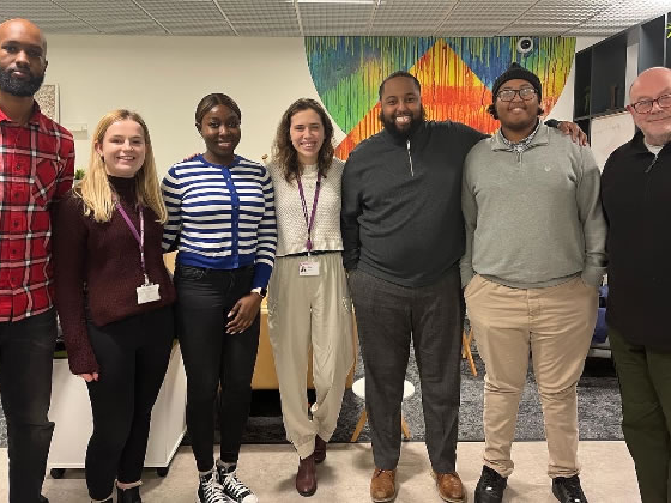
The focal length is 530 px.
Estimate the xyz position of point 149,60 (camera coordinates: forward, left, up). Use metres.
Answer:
(5.72, 1.99, 2.04)

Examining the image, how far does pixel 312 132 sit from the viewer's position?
2.27 meters

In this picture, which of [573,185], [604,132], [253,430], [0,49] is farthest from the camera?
[604,132]

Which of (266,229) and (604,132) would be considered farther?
(604,132)

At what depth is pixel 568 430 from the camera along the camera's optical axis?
7.09 ft

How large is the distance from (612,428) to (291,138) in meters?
2.40

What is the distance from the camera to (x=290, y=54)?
575 cm

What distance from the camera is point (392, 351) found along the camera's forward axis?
2.30 meters

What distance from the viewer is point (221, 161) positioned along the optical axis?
2.12m

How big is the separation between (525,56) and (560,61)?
16.5 inches

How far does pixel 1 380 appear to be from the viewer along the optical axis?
178cm

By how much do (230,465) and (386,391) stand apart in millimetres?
740

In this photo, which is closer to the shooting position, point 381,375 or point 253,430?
point 381,375

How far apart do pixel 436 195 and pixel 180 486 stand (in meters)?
1.73

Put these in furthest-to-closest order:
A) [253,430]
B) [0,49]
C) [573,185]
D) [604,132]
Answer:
[604,132], [253,430], [573,185], [0,49]

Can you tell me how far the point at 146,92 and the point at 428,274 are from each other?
4686 millimetres

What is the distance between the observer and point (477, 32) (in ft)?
18.4

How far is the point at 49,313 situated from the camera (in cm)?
179

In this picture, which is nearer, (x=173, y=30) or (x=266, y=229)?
(x=266, y=229)

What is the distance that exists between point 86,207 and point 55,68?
15.8ft

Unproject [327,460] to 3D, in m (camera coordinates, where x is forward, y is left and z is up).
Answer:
(2.68, 0.04, -1.05)

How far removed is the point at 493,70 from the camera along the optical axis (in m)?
5.86

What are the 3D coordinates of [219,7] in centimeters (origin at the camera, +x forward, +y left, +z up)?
(472, 102, 215)
